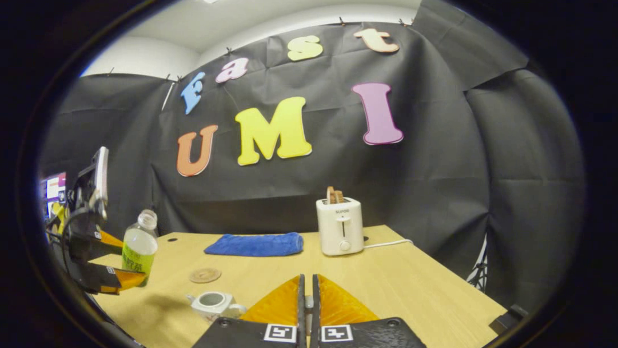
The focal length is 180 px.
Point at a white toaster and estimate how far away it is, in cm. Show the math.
Location: (339, 215)
Opposite edges: (318, 228), (362, 224)
Span in pixels = sqrt((362 - 318)**2 + (228 - 224)**2) = 44 px
Physical span ~ 12.5 cm
Depth = focal length * physical span / span in pixels = 180 * 12.5 / 44 = 51.1 cm
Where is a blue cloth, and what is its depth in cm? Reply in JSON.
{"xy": [257, 245], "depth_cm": 59.4}
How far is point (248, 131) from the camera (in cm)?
78.5
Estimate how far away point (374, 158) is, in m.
0.661
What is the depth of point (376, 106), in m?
0.611
